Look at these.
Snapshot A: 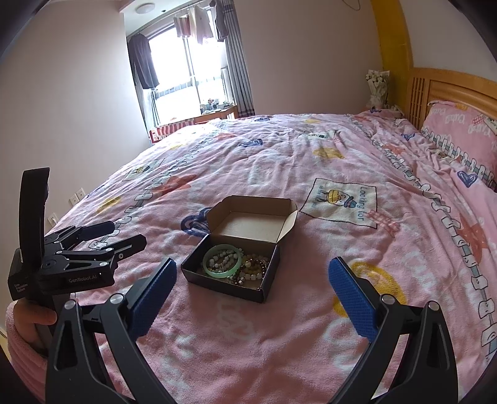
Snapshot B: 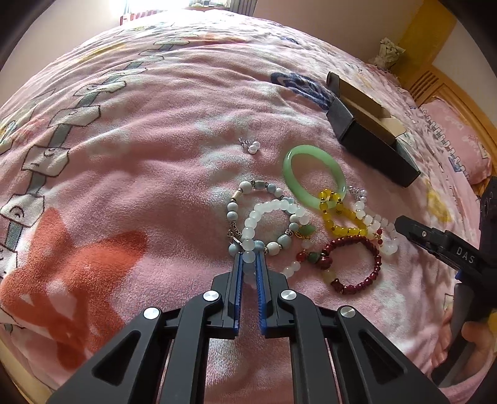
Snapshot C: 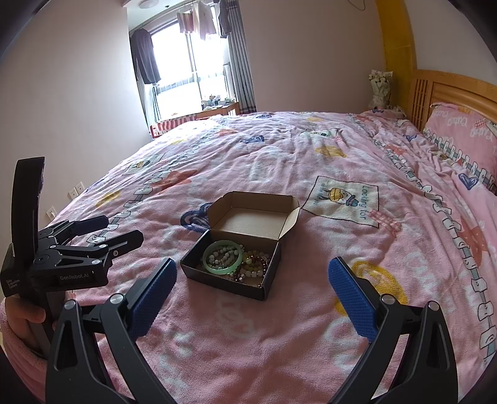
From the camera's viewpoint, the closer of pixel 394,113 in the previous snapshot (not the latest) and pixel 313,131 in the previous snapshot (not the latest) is pixel 313,131 in the previous snapshot (not the latest).
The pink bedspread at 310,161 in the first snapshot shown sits 24.8 in from the camera.
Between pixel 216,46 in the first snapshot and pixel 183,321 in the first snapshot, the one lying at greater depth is pixel 216,46 in the first snapshot.
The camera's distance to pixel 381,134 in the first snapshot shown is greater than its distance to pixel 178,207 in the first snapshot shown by 12.1 in.
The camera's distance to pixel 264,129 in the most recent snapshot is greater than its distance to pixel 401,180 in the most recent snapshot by 21.8 in.
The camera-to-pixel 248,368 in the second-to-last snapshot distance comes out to 3.7 in.
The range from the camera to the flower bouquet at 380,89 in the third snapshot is 47.6 in.
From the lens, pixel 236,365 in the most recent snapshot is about 7.2 in away.
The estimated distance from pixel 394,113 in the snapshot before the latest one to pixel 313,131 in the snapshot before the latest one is 20.9 in.
